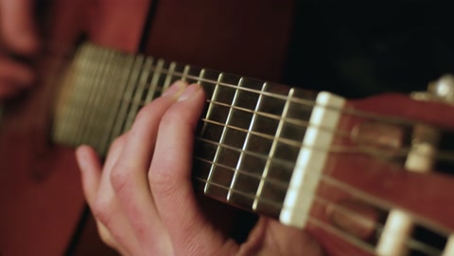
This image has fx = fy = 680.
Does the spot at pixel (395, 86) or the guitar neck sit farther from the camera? Farther: the spot at pixel (395, 86)
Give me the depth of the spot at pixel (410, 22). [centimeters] Approximately 74.8 cm.
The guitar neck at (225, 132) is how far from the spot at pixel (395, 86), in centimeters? Approximately 23.8 cm.
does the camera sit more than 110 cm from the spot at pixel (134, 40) Nope.
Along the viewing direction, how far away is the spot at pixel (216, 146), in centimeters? Depth: 61.0 cm.
